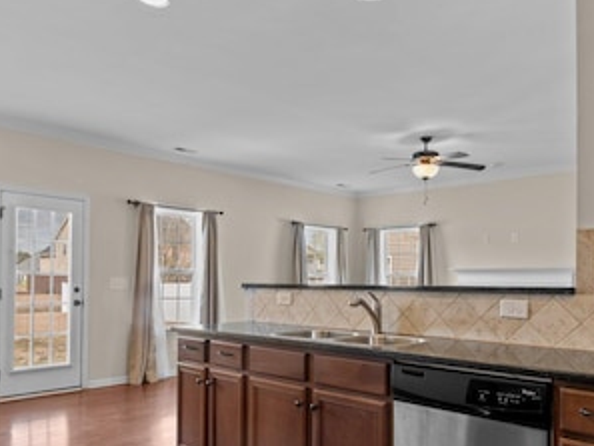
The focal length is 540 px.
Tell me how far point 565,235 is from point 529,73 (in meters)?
3.80

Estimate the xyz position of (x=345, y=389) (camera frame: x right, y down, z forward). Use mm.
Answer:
(218, 761, 2375)

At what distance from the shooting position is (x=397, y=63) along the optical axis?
4036mm

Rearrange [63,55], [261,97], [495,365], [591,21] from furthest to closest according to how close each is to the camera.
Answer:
[261,97], [63,55], [591,21], [495,365]

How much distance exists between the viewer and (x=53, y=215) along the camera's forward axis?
5.64 meters

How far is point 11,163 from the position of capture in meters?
5.34

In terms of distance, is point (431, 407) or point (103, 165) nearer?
point (431, 407)

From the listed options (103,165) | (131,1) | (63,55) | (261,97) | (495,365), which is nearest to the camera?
(495,365)

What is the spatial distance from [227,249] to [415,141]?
2.82 m

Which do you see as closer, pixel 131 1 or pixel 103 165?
pixel 131 1

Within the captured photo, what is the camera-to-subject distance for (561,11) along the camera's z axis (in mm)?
3270

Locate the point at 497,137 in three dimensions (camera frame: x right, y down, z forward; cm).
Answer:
(214, -88, 593)

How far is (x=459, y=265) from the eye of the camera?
8.29m

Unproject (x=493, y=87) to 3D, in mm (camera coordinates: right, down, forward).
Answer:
(1564, -1053, 4469)

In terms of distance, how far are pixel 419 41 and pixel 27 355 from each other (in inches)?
181

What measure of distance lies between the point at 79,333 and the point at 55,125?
214cm

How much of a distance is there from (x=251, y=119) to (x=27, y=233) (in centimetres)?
251

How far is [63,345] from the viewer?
18.3ft

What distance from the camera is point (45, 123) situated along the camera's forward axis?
18.0ft

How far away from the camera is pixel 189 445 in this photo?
3168mm

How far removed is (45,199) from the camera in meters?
5.56

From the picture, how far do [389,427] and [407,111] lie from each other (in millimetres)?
3517

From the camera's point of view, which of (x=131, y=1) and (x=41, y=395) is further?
(x=41, y=395)
